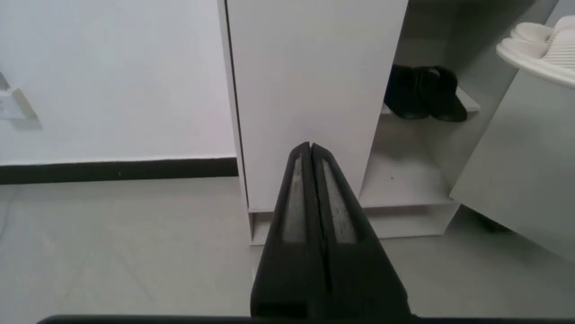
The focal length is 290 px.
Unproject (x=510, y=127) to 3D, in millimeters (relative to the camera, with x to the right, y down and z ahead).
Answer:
(391, -66, 504)

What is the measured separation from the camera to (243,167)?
1.718 ft

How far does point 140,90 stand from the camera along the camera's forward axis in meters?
0.699

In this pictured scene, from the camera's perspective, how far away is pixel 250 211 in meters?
0.605

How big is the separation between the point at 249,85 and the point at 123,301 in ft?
1.778

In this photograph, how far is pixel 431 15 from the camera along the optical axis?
0.638 metres

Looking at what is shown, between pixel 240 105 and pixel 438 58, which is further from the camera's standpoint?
pixel 438 58

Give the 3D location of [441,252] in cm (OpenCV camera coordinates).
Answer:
(38.4, 21.4, 71.7)

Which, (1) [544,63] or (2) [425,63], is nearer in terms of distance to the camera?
(1) [544,63]

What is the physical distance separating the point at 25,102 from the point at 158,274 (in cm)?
52.0

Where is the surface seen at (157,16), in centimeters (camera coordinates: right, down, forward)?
(-26.3, -30.5, 59.6)

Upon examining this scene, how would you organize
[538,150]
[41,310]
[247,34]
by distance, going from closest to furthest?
[247,34]
[538,150]
[41,310]

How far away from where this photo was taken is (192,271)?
67.2 centimetres

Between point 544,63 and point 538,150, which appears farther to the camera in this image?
point 538,150

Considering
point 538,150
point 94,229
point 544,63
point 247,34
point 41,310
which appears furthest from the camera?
point 94,229

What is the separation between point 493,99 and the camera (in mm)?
531

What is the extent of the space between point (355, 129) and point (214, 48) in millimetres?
369

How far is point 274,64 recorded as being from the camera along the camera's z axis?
1.331 feet

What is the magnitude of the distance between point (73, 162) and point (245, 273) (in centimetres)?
58.8

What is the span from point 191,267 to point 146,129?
0.375 meters

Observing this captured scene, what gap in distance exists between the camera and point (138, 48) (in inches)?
24.93

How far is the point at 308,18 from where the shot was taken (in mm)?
371

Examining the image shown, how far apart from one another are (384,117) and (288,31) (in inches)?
20.98
